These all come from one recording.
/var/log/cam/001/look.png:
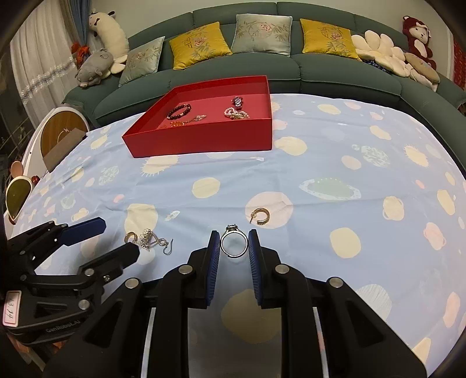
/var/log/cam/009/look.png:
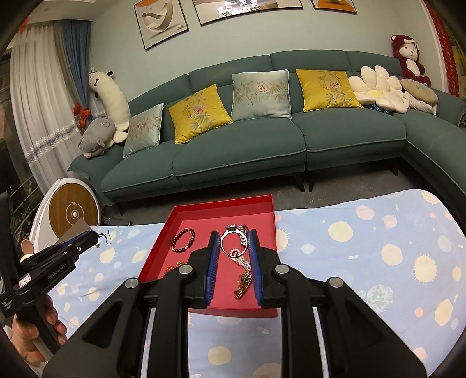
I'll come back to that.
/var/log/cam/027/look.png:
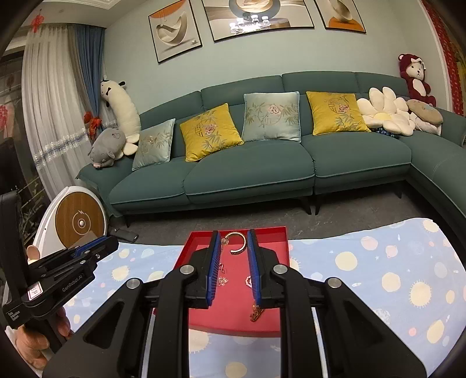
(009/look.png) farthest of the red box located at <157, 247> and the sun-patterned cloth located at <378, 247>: The red box.
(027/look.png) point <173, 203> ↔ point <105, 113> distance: 157.4 cm.
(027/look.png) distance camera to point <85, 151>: 123.6 cm.
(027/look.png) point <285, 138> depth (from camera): 111.7 cm.
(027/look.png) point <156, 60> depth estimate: 135.9 cm.
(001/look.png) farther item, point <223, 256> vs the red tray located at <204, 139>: The red tray located at <204, 139>.
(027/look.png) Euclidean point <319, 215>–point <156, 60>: 198.8 cm.
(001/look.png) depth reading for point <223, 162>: 23.6 cm.
